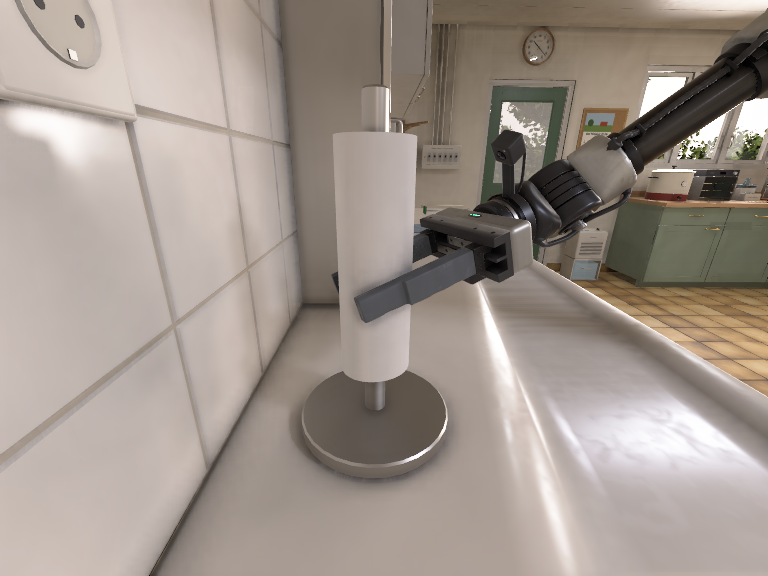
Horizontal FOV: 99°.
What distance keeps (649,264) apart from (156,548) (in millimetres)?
4323

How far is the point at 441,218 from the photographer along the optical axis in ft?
1.245

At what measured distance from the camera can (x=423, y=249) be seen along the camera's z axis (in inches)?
14.83

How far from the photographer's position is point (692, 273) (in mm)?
3446

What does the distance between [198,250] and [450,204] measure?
12.176 ft

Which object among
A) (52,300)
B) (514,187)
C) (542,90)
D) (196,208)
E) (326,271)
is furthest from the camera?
(542,90)

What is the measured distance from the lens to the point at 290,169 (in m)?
0.603

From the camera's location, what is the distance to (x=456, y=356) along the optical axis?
51.0cm

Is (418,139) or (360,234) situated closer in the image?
(360,234)

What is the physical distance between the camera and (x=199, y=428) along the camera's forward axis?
299mm

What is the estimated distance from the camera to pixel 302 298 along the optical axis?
70.3 centimetres

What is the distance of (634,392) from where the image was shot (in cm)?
43.2

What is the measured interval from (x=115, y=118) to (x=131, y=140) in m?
0.027

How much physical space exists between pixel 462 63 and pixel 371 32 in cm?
340.7

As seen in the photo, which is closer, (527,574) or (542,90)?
(527,574)

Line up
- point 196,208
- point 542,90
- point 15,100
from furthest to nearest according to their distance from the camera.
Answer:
point 542,90
point 196,208
point 15,100

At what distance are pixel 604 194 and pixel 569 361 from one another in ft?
0.851

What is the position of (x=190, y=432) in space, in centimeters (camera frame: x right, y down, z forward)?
(-16.7, 12.5, 28.2)

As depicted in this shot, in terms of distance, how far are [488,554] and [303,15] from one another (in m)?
0.729

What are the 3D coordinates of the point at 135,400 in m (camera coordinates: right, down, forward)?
(-0.165, 0.075, 0.218)

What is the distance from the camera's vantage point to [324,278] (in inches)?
26.82

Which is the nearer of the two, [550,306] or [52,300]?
[52,300]

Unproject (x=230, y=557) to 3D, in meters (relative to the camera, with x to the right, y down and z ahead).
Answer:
(-0.115, 0.202, 0.245)
